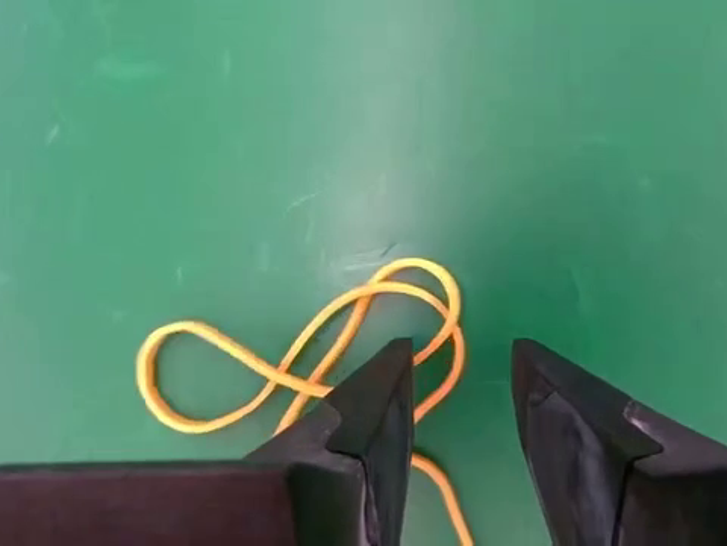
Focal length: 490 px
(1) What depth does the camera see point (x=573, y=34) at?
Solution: About 4.1 in from the camera.
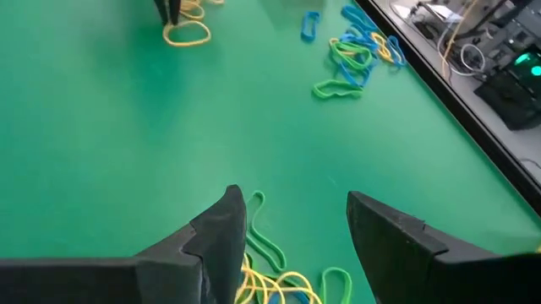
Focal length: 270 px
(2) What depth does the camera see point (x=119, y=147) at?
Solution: About 9.3 in from the camera.
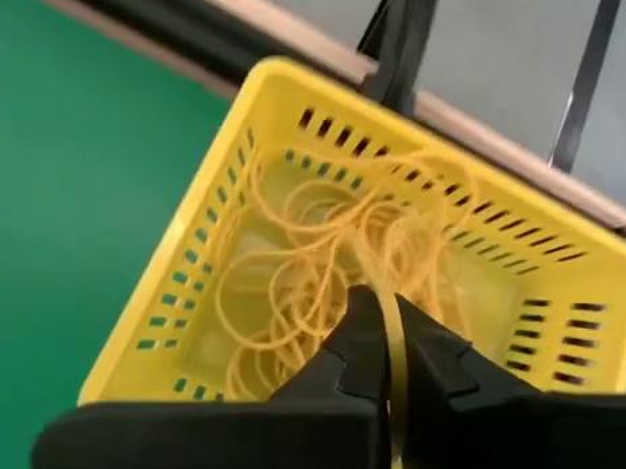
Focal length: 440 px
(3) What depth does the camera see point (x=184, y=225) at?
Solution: About 4.8 in from the camera.
